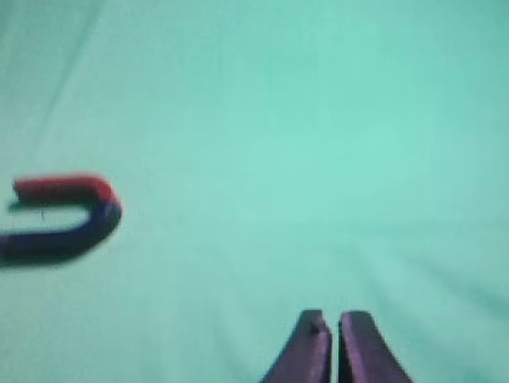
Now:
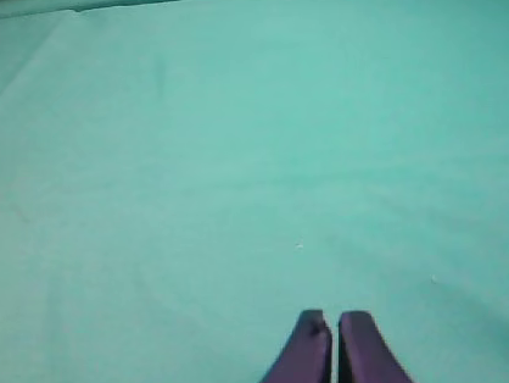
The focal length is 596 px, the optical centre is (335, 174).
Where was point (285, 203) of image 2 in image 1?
[341, 258]
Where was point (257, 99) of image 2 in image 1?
[315, 120]
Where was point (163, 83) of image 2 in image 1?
[223, 85]
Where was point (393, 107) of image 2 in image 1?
[445, 151]
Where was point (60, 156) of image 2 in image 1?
[134, 171]
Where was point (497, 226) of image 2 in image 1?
out of view
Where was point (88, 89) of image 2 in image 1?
[151, 83]
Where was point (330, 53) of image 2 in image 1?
[386, 64]
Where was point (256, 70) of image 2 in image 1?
[313, 78]
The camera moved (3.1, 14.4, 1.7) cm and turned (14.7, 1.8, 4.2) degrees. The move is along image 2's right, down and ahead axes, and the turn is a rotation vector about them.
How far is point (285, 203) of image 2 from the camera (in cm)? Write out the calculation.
Same point in image 1: (341, 258)
Lens distortion: small
Corrected for the turn = (341, 258) rotated by (-14.7, -1.8, -4.2) degrees = (334, 423)
Shift in y = 423 - 203 = 220 px
Pixels from centre = 423 - 174 = 249 px
Depth = (focal length × move down - pixels from centre × move ahead) / shift = (596 × 14.4 - 249 × 1.7) / 220 = (8582.4 - 423.3) / 220 = 8159.1 / 220 = 37.1 cm
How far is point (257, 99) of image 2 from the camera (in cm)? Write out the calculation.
Same point in image 1: (315, 120)
Lens distortion: small
Corrected for the turn = (315, 120) rotated by (-14.7, -1.8, -4.2) degrees = (298, 276)
Shift in y = 276 - 99 = 177 px
Pixels from centre = 276 - 174 = 102 px
Depth = (focal length × move down - pixels from centre × move ahead) / shift = (596 × 14.4 - 102 × 1.7) / 177 = (8582.4 - 173.4) / 177 = 8409 / 177 = 47.5 cm
